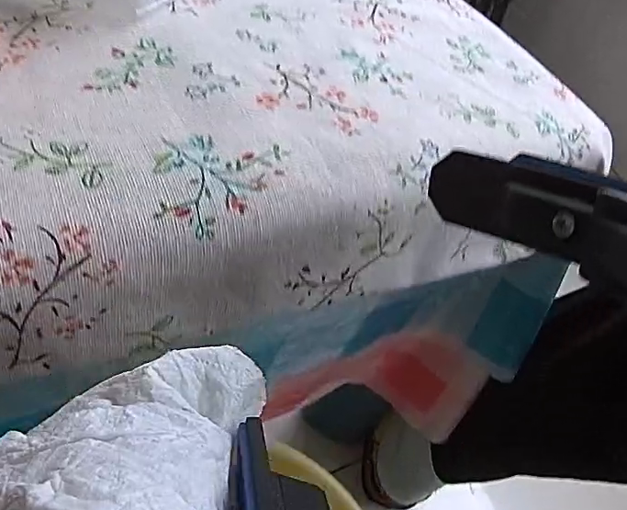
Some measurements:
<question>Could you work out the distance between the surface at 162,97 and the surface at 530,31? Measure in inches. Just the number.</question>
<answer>55.1</answer>
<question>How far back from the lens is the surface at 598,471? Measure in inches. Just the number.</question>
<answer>14.4</answer>
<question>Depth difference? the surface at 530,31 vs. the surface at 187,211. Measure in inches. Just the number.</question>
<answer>45.8</answer>
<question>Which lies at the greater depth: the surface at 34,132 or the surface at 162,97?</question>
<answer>surface at 162,97</answer>
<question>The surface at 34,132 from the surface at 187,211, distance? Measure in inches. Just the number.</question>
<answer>2.6</answer>
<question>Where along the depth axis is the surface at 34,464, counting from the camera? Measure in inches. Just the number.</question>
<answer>3.3</answer>
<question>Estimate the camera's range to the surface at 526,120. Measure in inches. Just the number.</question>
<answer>11.0</answer>
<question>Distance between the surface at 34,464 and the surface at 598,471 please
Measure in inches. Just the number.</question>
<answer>16.0</answer>
